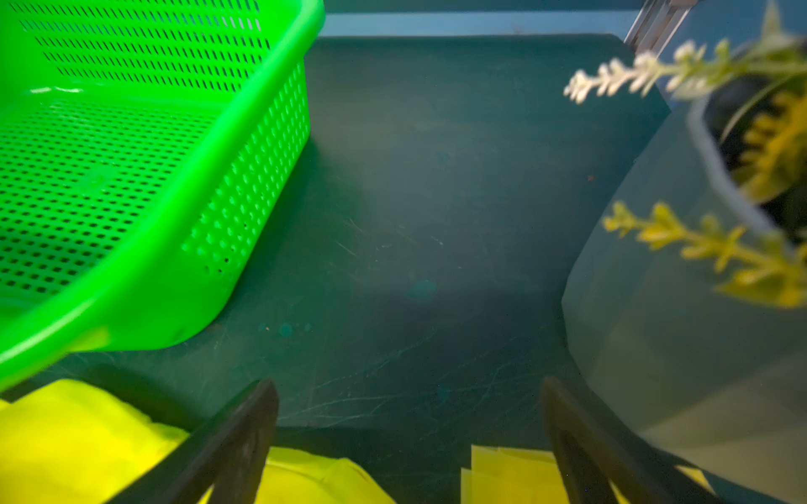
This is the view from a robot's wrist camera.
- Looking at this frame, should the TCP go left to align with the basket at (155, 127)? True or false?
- True.
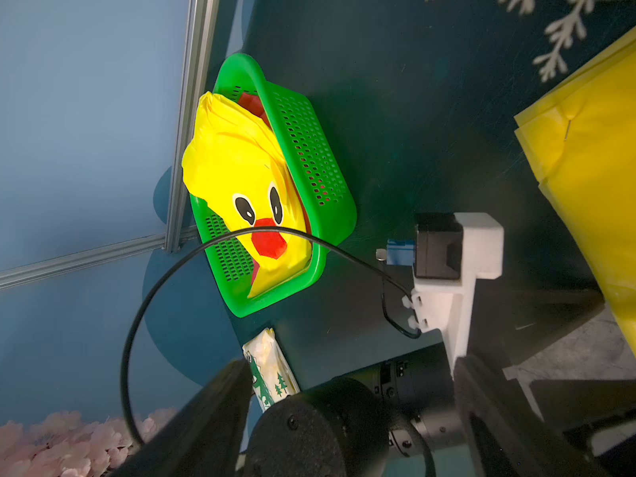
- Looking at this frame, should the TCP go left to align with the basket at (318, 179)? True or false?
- True.
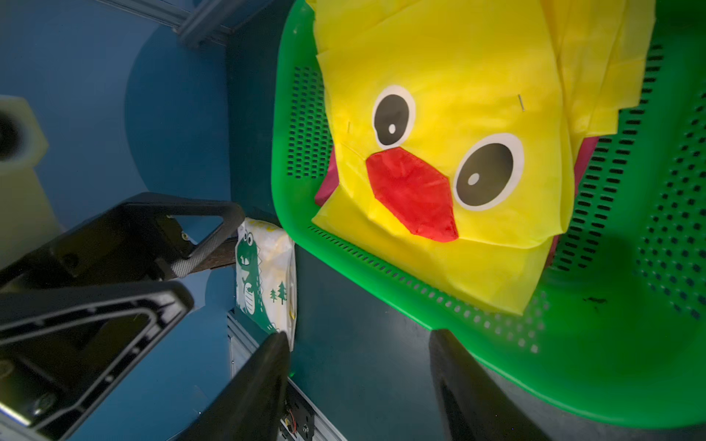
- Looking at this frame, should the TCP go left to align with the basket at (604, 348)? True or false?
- False.
